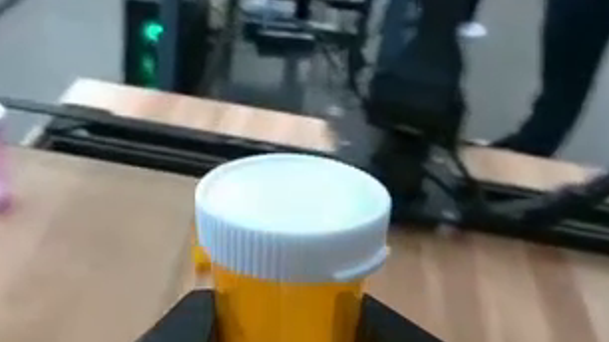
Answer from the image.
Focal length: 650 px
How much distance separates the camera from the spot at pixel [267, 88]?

Roughly 252.1 cm from the viewpoint.

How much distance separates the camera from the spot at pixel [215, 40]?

Roughly 250.9 cm from the viewpoint.

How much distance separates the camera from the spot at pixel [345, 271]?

Roughly 8.7 cm from the viewpoint.

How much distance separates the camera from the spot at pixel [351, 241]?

Roughly 8.6 cm from the viewpoint.

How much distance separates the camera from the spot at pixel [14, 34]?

Roughly 278.8 cm from the viewpoint.

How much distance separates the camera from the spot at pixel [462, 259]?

Roughly 64.1 cm from the viewpoint.

